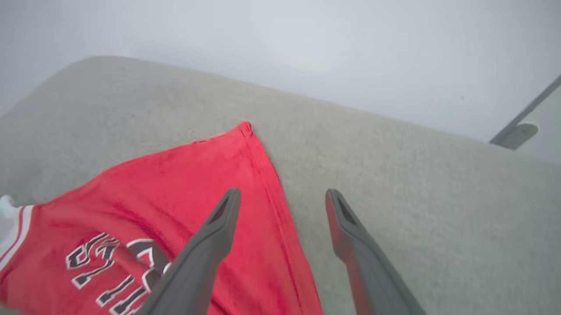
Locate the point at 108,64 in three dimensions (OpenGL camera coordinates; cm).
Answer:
(-34.0, 18.4, -41.7)

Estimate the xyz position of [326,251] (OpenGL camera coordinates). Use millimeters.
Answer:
(44, -91, -207)

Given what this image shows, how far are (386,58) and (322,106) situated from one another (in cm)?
16.4

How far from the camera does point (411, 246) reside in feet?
0.688

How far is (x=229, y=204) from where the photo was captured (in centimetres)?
9.3

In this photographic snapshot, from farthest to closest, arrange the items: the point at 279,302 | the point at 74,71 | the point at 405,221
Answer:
the point at 74,71, the point at 405,221, the point at 279,302

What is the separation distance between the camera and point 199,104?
1.092ft

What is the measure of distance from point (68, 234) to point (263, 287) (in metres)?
0.207

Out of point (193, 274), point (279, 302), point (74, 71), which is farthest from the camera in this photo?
point (74, 71)

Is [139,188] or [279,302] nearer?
[279,302]

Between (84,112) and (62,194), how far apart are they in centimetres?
14.6

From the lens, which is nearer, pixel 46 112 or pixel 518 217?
pixel 518 217

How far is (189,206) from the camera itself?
234mm

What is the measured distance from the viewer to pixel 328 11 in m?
0.348

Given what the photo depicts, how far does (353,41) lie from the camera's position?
0.375 metres

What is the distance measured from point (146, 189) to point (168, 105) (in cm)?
14.8

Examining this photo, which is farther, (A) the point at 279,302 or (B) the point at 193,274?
(A) the point at 279,302

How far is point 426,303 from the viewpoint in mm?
184

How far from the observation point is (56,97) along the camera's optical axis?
0.361m

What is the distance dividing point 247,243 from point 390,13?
0.385 m

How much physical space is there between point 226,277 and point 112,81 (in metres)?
0.397

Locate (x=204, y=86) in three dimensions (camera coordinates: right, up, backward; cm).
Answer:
(-12.7, 11.8, -36.3)

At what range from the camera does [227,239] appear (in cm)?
8.5
